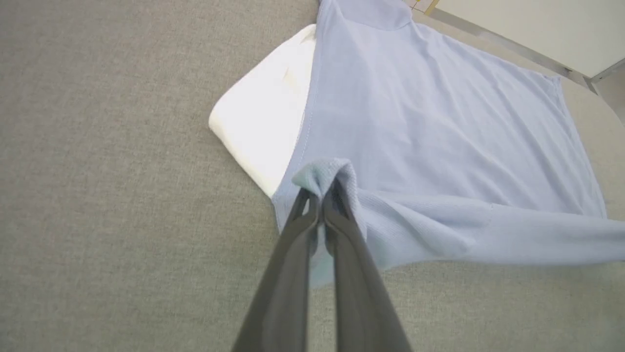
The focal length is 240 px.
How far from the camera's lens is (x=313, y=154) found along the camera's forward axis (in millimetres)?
219

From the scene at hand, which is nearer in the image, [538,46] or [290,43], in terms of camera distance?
[290,43]

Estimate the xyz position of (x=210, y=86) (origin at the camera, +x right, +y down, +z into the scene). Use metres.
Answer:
(-0.092, -0.074, 0.219)

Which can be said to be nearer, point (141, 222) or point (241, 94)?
point (141, 222)

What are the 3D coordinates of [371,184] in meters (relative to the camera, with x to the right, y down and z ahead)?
(0.058, 0.016, 0.224)

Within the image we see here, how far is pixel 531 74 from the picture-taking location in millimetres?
398

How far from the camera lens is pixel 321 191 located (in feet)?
0.350

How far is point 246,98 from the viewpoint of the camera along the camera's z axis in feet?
0.724

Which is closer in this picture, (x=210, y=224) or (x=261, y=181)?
(x=210, y=224)

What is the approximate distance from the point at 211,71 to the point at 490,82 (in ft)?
1.256

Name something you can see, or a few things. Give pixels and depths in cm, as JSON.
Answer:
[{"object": "garment", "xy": [440, 127], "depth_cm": 27.5}]

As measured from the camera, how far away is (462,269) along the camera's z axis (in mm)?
226

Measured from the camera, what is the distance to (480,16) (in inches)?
39.86

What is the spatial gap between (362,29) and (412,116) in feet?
0.454

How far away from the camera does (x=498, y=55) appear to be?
0.403 m

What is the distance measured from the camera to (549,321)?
0.243 m

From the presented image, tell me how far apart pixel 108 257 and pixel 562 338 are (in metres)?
0.449

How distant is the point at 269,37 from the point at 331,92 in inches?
3.68
